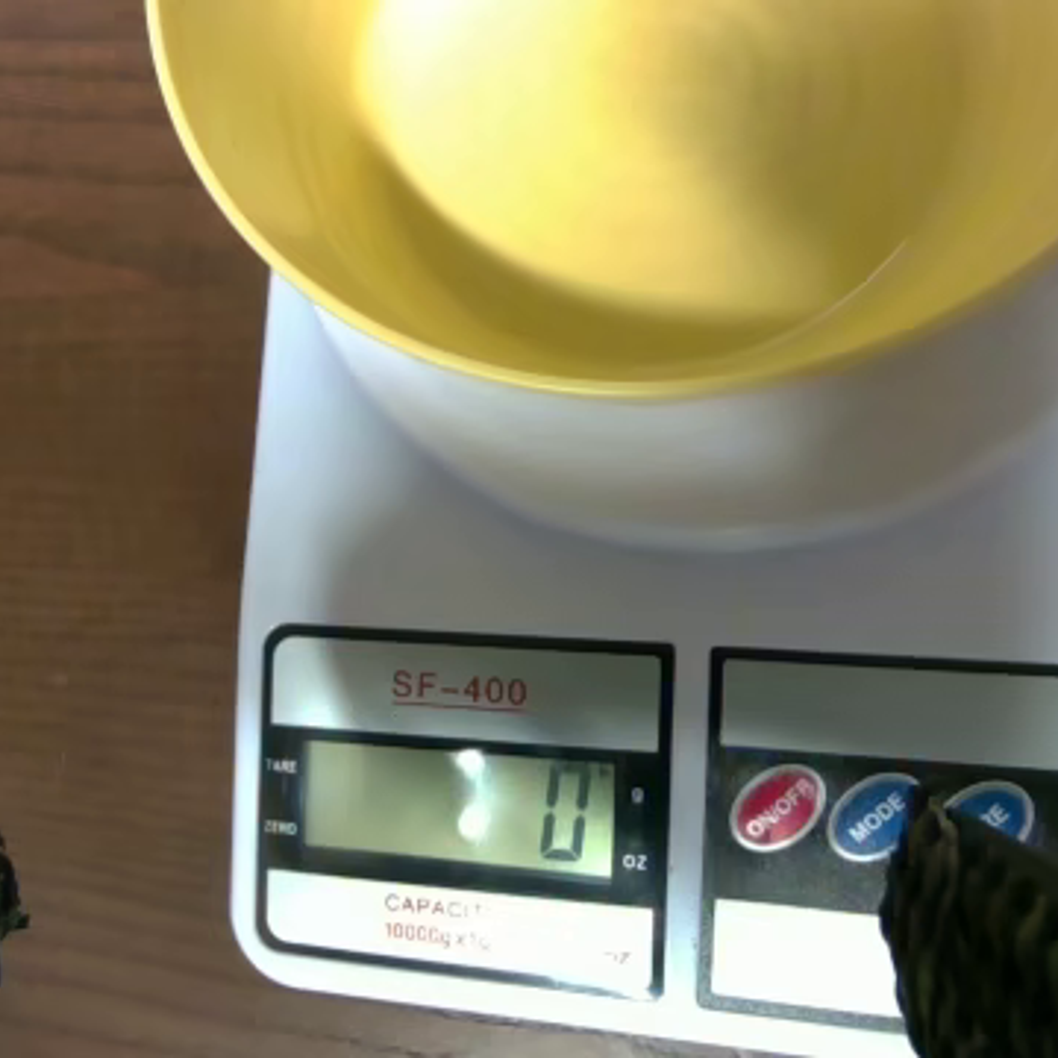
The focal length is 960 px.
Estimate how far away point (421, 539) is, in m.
0.159
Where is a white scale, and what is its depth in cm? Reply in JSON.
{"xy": [518, 680], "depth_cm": 15.5}
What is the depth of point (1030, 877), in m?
0.079
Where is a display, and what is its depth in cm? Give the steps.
Pixel: (465, 806)
Endpoints: (305, 793), (613, 822)
Apparent span = sqrt((613 - 305)^2 + (822 - 793)^2) = 309 px
True span: about 5.1 cm
Distance from the camera = focal length * true span / apparent span = 960 * 5.1 / 309 = 15.8 cm
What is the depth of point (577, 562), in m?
0.154
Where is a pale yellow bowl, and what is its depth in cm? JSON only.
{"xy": [609, 195], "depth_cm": 14.2}
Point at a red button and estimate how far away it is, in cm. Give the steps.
Pixel: (780, 797)
Endpoints: (733, 808), (821, 808)
Apparent span = 821 - 733 = 88 px
True span: about 1.3 cm
Distance from the camera = focal length * true span / apparent span = 960 * 1.3 / 88 = 14.2 cm
